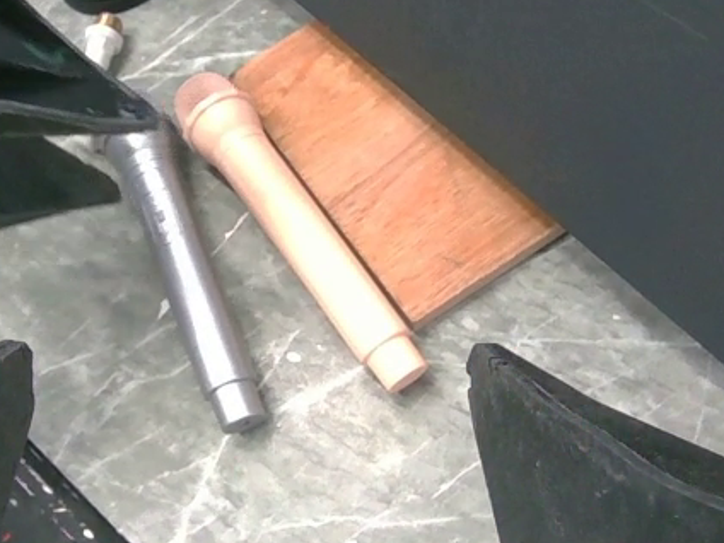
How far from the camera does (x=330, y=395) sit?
0.41 meters

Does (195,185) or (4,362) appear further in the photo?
(195,185)

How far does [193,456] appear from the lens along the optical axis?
1.319ft

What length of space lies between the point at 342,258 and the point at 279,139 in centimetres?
10.6

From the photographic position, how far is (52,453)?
41.4 cm

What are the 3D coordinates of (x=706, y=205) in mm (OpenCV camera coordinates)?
(142, -28, 327)

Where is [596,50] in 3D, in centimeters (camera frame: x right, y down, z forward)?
(10.1, -9.7, 33.6)

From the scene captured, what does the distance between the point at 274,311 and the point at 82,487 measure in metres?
0.15

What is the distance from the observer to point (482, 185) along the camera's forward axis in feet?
1.41

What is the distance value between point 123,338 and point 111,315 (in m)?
0.02

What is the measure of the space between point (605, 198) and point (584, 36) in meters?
0.08

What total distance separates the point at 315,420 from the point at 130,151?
200mm

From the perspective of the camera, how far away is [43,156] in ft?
1.23

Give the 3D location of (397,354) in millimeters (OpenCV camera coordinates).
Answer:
(16, 42, 383)

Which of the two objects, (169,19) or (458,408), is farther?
(169,19)

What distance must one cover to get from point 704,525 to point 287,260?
36.1cm

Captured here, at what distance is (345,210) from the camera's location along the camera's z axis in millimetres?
437

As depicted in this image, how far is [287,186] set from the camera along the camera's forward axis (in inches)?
16.73

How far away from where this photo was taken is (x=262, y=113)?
476 millimetres

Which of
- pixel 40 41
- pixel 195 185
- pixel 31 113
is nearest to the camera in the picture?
pixel 31 113

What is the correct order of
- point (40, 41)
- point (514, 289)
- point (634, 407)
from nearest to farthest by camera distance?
point (40, 41), point (634, 407), point (514, 289)

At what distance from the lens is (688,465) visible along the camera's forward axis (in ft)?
0.29
